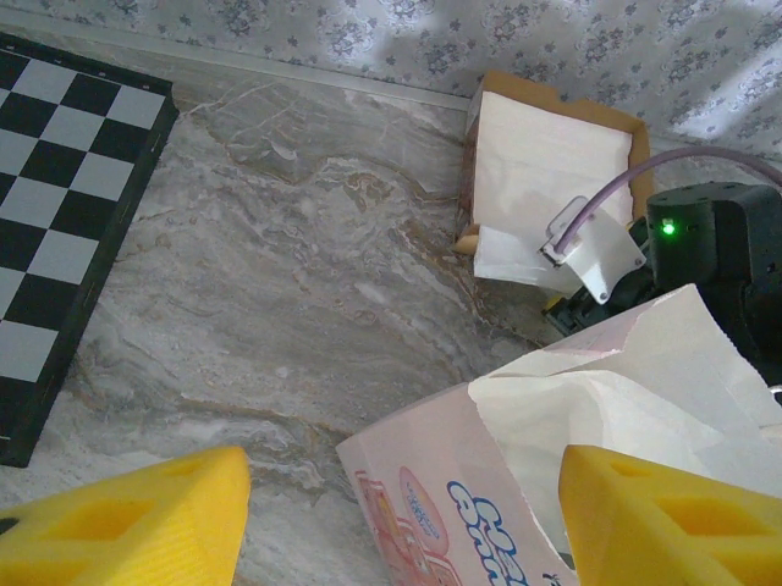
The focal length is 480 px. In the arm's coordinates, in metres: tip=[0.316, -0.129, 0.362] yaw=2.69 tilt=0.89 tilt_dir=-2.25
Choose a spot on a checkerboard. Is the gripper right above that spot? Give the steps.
Checkerboard: pixel (61, 183)
Where the gripper would land: (298, 494)
Offset right in the picture ≈ -0.221 m
Offset up in the picture ≈ 0.242 m
Picture right, in the arm's axes = (cos(yaw), sin(yaw)) = (cos(2.69), sin(2.69)) = (-0.900, 0.436)
Picture up, in the arm's axes = (-sin(yaw), cos(yaw)) = (-0.436, -0.900)
Move = offset right × picture right + offset up × picture up = -0.221 × (-0.900, 0.436) + 0.242 × (-0.436, -0.900) = (0.093, -0.314) m
New position = tip + move = (0.316, -0.129) + (0.093, -0.314) = (0.409, -0.443) m
Length of the move = √(0.093² + (-0.314)²) = 0.327 m
Lined up (within 0.02 m)? 0.327 ≥ 0.02, so no
